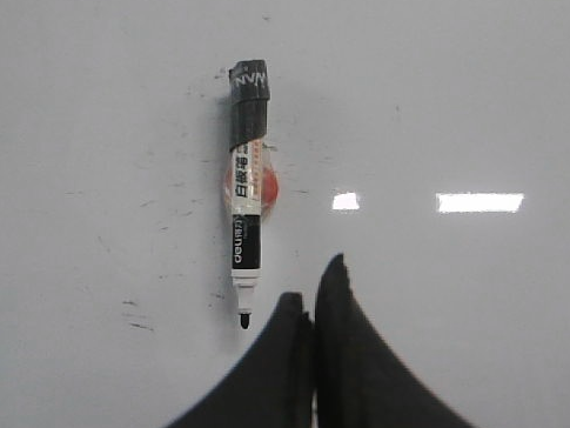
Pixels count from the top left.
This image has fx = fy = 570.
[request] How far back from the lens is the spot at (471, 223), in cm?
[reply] Approx. 32.4 cm.
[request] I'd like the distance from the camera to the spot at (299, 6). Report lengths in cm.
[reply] Approx. 32.9 cm.
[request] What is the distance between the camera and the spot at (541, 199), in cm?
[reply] Approx. 32.3 cm.
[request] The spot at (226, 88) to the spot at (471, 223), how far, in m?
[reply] Approx. 0.159 m.
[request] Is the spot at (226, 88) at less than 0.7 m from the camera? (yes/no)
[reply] Yes.
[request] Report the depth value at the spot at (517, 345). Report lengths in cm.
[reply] Approx. 32.2 cm.
